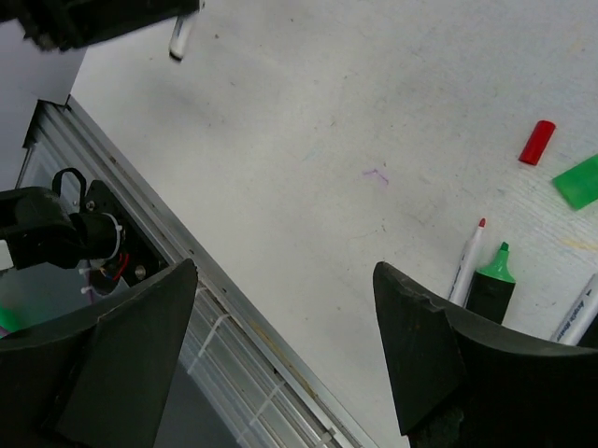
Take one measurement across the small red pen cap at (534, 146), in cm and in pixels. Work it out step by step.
True span ≈ 3.2 cm
Endpoints: (527, 162), (548, 121)
Apparent span = sqrt((548 - 527)^2 + (162 - 121)^2) = 46 px
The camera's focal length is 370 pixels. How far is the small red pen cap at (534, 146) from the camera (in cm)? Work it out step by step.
Distance from the camera = focal length * true span / apparent span = 370 * 3.2 / 46 = 25.7 cm
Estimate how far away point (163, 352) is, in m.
0.118
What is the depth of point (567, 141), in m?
0.258
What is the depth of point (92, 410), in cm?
7.6
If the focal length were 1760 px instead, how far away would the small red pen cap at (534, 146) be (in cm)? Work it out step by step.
Distance from the camera = focal length * true span / apparent span = 1760 * 3.2 / 46 = 122.4 cm
